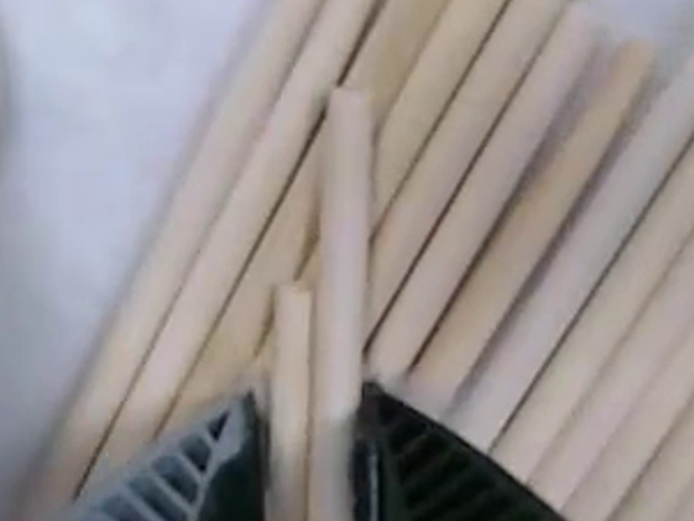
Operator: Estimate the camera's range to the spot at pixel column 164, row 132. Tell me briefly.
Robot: 5 inches, roughly.
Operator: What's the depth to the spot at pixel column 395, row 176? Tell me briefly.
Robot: The depth is 5 inches.
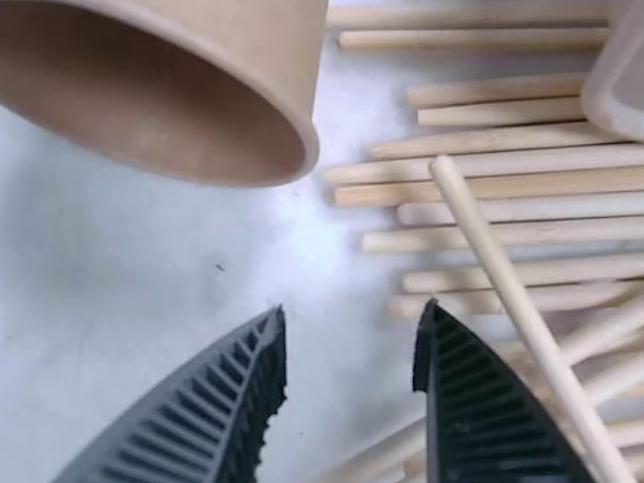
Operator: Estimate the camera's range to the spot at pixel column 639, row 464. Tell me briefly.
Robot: 6 inches, roughly.
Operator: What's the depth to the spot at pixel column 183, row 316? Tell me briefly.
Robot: The depth is 7 inches.
